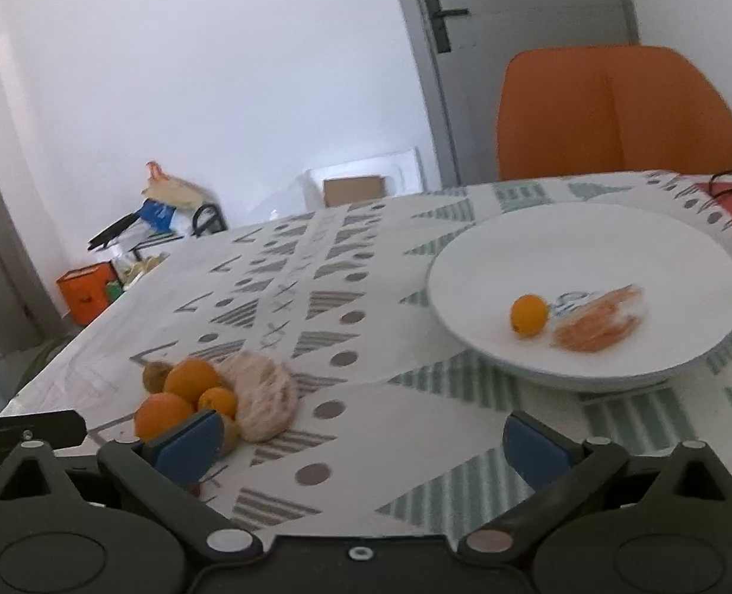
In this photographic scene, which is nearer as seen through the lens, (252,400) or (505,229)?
(252,400)

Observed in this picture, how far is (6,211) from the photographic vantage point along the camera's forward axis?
1939 mm

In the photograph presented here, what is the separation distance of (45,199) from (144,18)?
4.202 feet

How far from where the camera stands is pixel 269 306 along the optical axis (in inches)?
14.67

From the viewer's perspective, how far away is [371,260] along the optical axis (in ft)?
1.310

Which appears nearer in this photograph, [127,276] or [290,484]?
[290,484]

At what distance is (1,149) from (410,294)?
2.776 meters

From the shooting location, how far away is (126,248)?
75.34 inches

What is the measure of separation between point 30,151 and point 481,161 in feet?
8.089

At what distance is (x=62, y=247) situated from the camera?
228.8 centimetres

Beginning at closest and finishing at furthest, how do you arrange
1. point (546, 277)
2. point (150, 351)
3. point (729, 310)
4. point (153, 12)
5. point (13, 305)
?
1. point (729, 310)
2. point (546, 277)
3. point (150, 351)
4. point (153, 12)
5. point (13, 305)

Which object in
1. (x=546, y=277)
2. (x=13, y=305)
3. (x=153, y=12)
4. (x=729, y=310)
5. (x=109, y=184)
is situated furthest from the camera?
(x=13, y=305)

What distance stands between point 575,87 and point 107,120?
6.817 feet

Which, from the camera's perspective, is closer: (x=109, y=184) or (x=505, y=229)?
(x=505, y=229)

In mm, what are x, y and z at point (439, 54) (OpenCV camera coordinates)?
(272, -899, 1453)

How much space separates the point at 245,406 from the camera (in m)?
0.253

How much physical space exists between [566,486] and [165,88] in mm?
2113

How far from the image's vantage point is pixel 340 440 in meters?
0.230

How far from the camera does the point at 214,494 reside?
21.3 cm

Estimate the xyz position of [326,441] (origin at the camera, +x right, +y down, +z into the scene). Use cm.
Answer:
(-2.1, 7.8, 23.2)

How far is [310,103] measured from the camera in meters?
1.651

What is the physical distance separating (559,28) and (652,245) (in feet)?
4.880

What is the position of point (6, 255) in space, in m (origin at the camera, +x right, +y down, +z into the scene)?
(-2.223, -0.273, 2.072)
